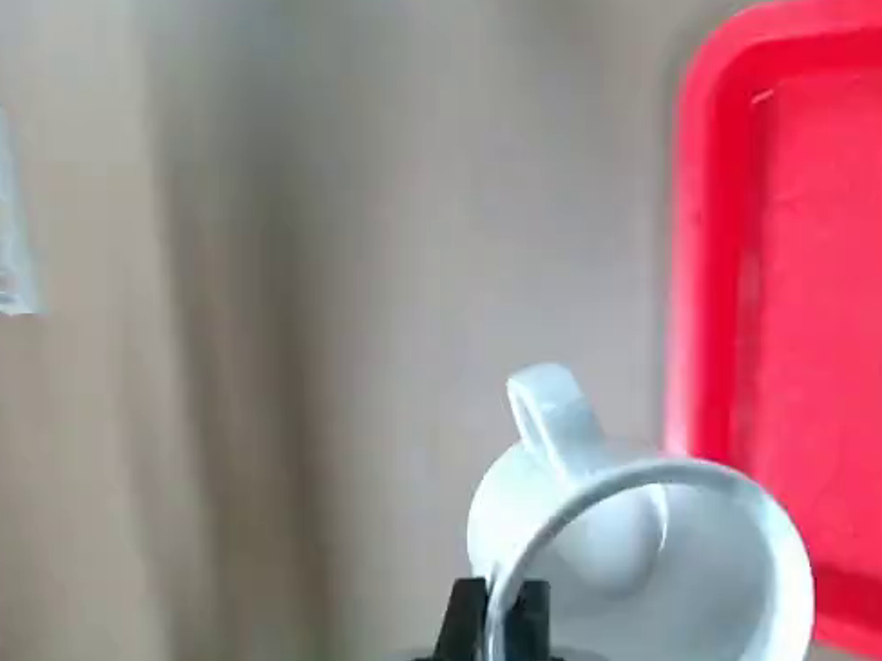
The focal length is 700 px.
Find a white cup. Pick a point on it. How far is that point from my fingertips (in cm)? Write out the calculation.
Where the fingertips would meet: pixel (505, 612), depth ≈ 15.6 cm
White cup: pixel (672, 562), depth ≈ 19.0 cm
Forward = object depth - fingertip depth = 19.0 - 15.6 = 3.4 cm
Right of the fingertips ≈ 4.3 cm
Down from the fingertips ≈ -0.2 cm
Straight-line distance = √(forward² + right² + down²) = √(3.4² + 4.3² + (-0.2)²) = 5.5 cm
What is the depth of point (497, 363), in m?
0.405
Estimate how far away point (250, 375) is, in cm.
53.8
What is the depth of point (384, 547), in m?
0.493
